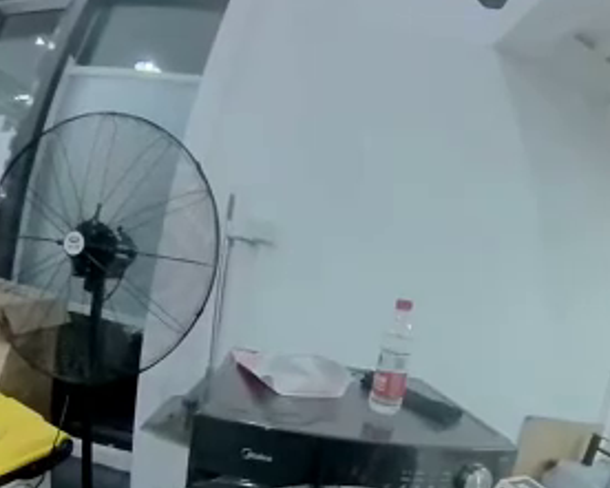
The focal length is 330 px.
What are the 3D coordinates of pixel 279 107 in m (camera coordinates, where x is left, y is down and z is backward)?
(0.096, -0.524, -1.277)

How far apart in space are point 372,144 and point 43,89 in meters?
1.689

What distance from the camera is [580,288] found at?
4.348ft

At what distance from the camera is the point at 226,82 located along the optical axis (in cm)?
126.6

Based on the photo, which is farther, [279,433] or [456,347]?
[456,347]

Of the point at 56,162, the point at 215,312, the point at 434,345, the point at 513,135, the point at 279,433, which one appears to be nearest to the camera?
the point at 279,433

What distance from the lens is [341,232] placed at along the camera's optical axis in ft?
4.091

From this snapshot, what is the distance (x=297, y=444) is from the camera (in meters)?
0.428

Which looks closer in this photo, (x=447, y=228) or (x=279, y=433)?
(x=279, y=433)

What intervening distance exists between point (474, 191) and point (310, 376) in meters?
1.095

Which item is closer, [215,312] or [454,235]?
[215,312]

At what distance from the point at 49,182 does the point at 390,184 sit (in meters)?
1.614

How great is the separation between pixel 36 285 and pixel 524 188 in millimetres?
2272

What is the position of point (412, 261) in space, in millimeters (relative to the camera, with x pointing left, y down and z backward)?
(-413, 59, -1259)

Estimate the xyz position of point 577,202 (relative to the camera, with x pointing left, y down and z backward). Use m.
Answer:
(-1.299, -0.266, -1.369)

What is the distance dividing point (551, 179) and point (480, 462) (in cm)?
141.1

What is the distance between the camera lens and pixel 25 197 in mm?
1466

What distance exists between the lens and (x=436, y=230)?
1281mm

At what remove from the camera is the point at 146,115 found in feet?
5.201

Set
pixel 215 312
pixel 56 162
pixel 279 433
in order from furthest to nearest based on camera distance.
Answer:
pixel 56 162 → pixel 215 312 → pixel 279 433

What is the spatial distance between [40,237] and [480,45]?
7.353 ft

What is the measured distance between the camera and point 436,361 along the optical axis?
4.022ft

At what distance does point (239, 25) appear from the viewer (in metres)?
1.299
